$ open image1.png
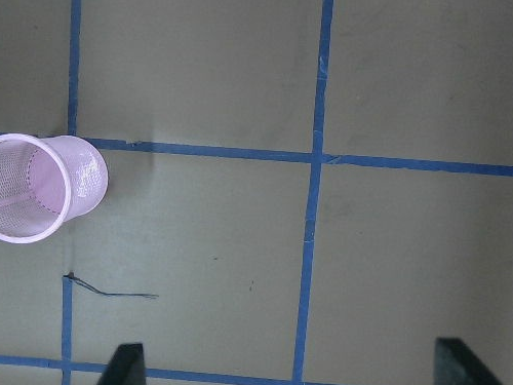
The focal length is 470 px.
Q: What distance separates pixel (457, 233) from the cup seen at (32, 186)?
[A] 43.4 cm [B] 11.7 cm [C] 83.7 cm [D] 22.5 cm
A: [A]
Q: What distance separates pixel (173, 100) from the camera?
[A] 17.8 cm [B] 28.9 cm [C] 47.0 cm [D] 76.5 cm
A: [C]
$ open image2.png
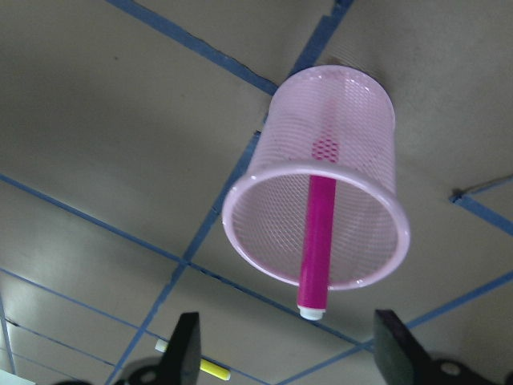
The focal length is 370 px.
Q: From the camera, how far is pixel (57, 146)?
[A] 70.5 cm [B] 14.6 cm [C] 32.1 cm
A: [C]
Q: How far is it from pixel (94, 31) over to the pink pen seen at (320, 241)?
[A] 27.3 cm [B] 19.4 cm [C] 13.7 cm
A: [B]
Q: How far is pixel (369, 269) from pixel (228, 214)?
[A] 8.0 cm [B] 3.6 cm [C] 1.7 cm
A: [A]
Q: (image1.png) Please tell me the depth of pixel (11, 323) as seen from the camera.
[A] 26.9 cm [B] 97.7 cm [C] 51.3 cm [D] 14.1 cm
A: [C]
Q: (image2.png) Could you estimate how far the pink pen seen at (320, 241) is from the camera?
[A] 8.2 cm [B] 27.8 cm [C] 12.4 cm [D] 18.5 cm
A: [D]
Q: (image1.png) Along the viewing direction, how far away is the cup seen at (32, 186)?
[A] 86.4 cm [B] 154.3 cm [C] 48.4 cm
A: [C]
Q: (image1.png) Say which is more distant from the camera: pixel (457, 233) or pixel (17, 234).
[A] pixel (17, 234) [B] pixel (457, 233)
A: [B]
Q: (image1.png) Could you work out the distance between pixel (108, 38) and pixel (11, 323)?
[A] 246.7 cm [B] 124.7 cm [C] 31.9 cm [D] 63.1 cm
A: [C]
